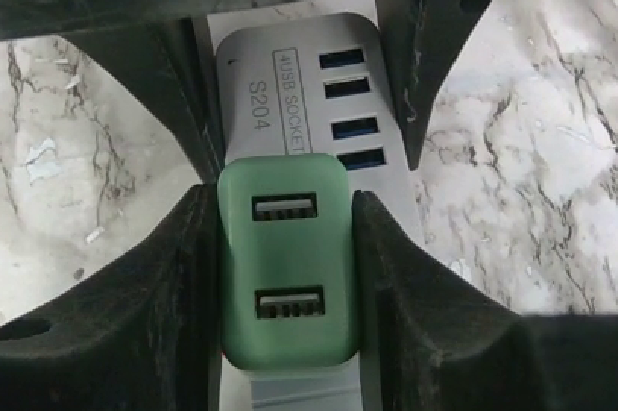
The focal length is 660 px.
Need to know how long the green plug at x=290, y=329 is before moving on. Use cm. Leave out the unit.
3.9
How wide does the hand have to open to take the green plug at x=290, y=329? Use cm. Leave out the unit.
2.4
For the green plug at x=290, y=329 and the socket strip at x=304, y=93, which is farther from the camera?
socket strip
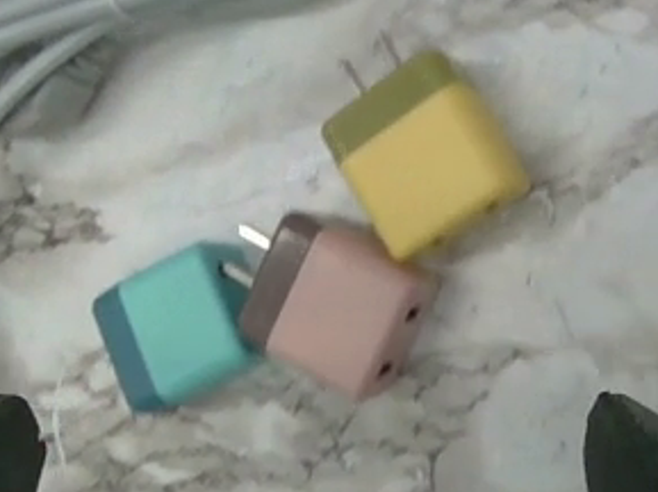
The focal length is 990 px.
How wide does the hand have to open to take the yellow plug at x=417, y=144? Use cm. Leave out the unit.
4.2
